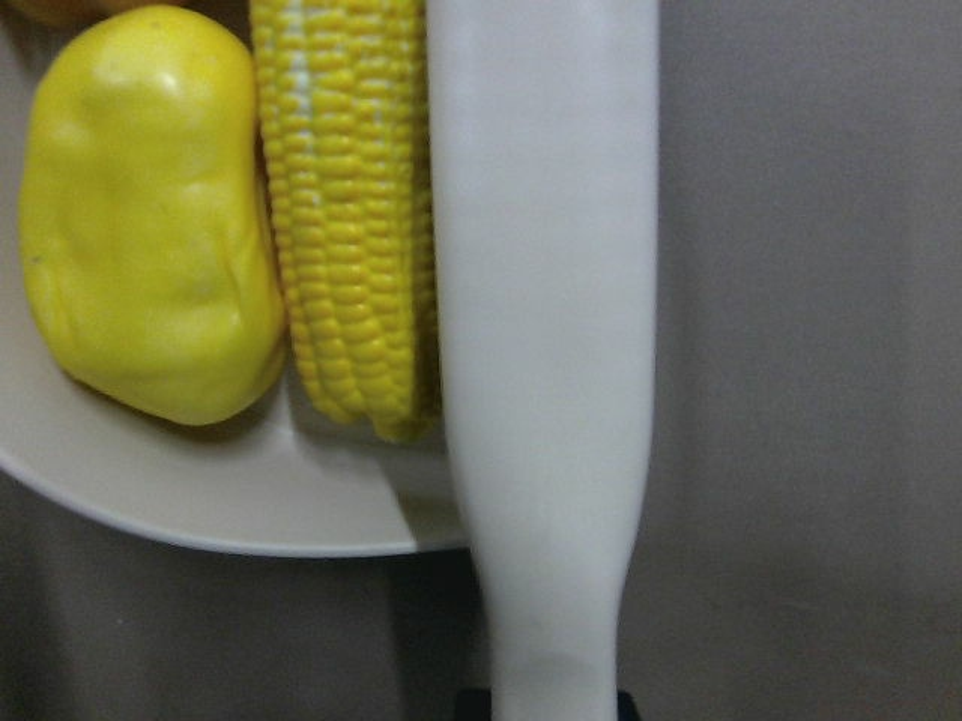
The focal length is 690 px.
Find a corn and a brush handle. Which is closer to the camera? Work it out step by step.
Corn: at (341, 75), depth ~ 13.5 cm
Brush handle: at (543, 86), depth ~ 10.4 cm
Compare the depths: 10.4 < 13.5
Answer: brush handle
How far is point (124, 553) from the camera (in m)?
0.225
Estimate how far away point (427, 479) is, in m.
0.193
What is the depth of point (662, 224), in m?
0.198
